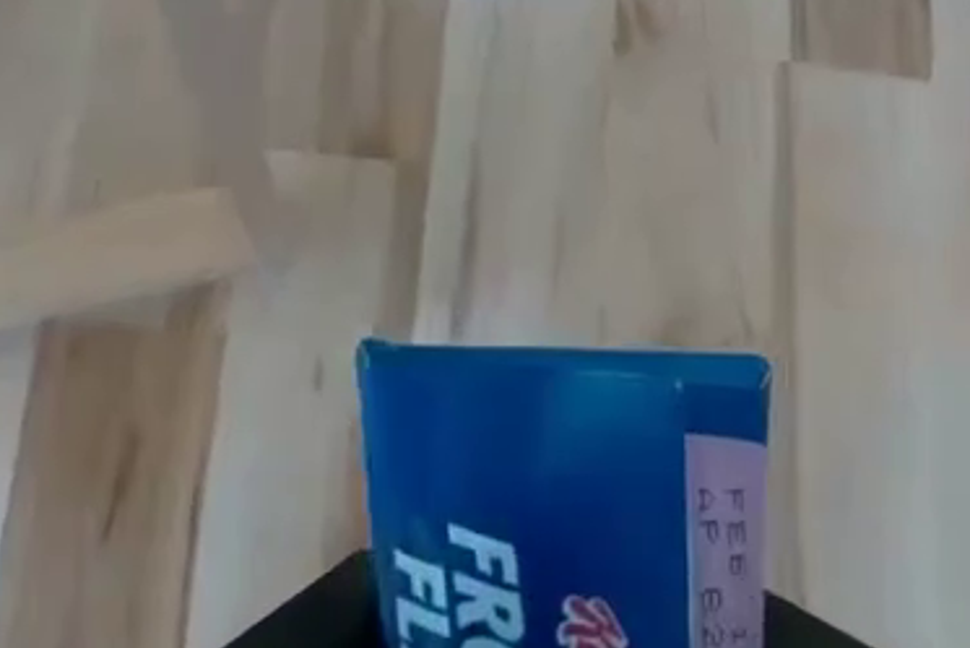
Question: Distance from the end of the fingers to the small blue cardboard cereal box near 568,464, please.
Answer: roughly 0.041 m

